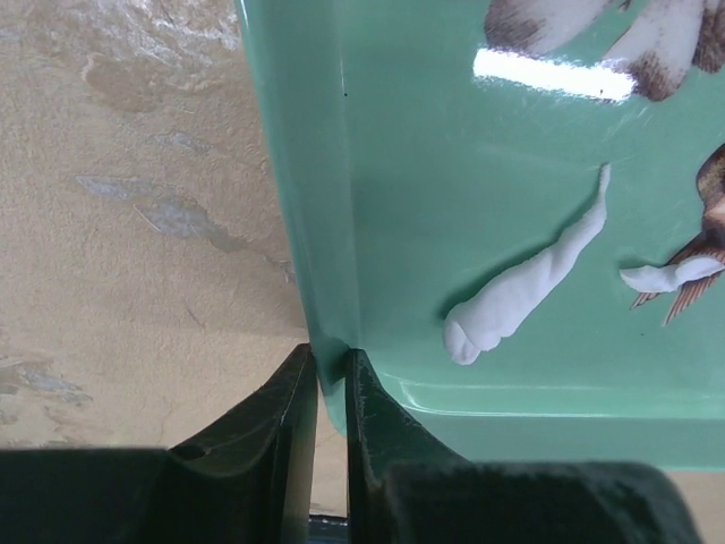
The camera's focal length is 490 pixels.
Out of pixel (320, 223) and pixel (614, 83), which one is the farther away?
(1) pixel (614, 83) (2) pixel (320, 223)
(2) pixel (320, 223)
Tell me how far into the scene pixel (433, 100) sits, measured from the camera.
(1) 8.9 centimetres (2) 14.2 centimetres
(1) 8.9 centimetres
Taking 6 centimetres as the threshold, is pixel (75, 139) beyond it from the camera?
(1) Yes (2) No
(1) Yes
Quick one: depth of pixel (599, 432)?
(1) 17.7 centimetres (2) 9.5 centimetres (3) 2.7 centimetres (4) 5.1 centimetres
(1) 17.7 centimetres
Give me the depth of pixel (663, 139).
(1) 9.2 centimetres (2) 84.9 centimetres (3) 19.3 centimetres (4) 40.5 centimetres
(1) 9.2 centimetres
